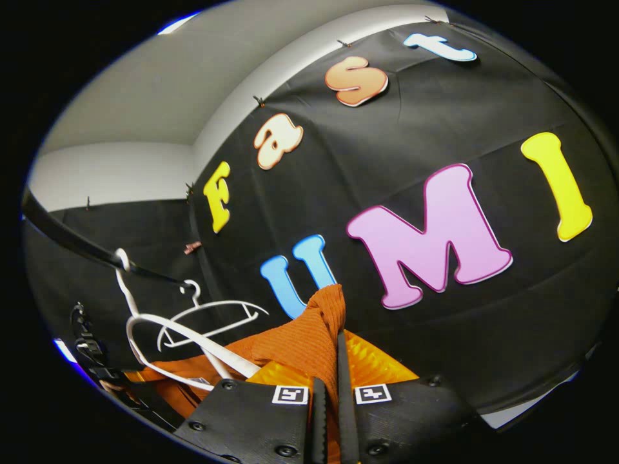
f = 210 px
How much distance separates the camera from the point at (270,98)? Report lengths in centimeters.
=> 72.7 cm.
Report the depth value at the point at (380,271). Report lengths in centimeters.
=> 46.1 cm.
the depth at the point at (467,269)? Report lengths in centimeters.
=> 33.9 cm.
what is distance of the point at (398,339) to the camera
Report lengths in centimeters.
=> 43.7 cm.
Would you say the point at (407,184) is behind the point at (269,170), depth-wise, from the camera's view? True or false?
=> False.
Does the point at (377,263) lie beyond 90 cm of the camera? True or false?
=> False.
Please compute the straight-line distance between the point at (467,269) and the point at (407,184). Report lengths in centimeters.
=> 25.6 cm.
